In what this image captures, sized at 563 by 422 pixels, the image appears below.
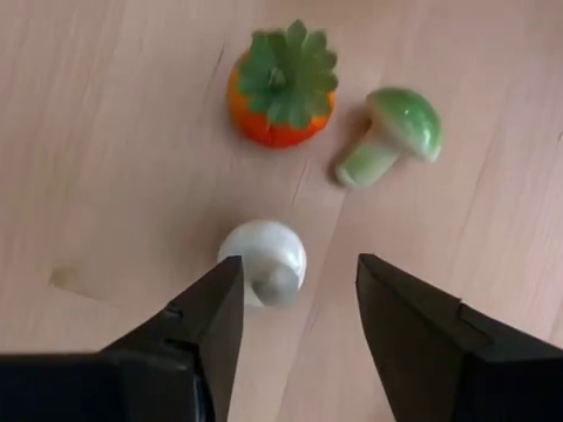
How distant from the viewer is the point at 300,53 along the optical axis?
10.9 centimetres

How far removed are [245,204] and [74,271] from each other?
0.221 feet

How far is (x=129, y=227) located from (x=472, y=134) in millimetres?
133

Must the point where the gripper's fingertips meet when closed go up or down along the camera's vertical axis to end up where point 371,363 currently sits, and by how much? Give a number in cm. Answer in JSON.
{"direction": "down", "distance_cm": 4.0}

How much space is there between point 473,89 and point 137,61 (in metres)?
0.125

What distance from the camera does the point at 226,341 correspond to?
8.1 cm

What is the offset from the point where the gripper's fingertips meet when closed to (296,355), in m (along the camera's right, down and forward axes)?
(0.001, 0.037, 0.037)

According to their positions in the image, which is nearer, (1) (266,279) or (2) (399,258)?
(1) (266,279)

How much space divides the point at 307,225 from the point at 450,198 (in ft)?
0.184

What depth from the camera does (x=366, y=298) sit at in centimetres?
9.8

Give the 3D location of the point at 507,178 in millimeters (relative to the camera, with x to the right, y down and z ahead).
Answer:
(87, -12, 151)

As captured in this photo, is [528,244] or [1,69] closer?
[1,69]

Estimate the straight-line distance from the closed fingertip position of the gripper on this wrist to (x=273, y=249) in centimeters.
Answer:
1.7

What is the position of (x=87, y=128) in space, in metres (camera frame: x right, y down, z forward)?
(-0.070, -0.030, 0.133)

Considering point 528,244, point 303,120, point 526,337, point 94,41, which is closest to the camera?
point 526,337

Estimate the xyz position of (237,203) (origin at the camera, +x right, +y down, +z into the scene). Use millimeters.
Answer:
(-16, -3, 140)

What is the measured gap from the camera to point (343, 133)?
0.143 meters

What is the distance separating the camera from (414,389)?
0.076 metres

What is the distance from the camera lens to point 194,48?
0.444 ft

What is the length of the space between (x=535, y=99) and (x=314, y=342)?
12.6cm

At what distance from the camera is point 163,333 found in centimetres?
6.3

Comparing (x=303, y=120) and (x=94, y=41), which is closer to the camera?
(x=303, y=120)

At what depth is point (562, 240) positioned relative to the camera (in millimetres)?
155

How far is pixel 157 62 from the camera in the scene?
0.134 meters

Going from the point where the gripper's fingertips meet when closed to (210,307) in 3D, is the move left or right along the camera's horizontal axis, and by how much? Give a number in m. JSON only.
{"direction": "left", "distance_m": 0.018}

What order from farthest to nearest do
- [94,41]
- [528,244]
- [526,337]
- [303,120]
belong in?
[528,244]
[94,41]
[303,120]
[526,337]

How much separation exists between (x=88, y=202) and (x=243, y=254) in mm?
61
